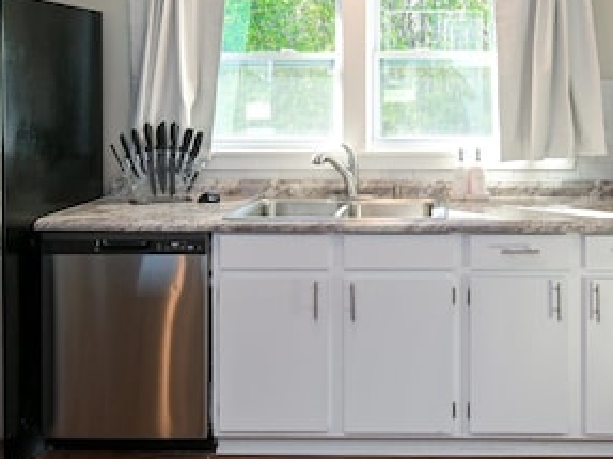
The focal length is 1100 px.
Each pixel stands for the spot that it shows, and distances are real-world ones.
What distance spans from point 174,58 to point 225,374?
1.40 metres

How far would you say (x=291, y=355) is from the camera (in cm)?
406

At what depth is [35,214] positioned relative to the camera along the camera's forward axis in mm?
4086

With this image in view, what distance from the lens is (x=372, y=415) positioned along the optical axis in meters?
4.03

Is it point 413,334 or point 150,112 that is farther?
point 150,112

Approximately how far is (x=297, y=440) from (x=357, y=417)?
258mm

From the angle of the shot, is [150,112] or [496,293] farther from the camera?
[150,112]

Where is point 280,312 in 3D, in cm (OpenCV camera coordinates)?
(-9, 30, 405)

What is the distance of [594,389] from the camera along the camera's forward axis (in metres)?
3.90

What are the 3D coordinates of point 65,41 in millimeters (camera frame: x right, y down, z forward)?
(-913, -717, 4362)

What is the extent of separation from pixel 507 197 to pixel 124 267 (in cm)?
162

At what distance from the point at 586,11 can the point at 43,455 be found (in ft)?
9.00

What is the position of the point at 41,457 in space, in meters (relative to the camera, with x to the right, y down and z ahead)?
(-0.97, 0.84, 4.17)

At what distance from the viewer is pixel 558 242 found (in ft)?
12.7

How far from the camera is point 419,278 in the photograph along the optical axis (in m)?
3.97

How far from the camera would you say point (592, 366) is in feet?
12.8

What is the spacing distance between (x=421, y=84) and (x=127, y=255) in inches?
59.1

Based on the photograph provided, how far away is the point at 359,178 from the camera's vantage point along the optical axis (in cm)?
470

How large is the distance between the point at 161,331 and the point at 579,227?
5.09 feet

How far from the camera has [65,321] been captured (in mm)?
4105

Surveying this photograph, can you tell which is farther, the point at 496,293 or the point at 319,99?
the point at 319,99
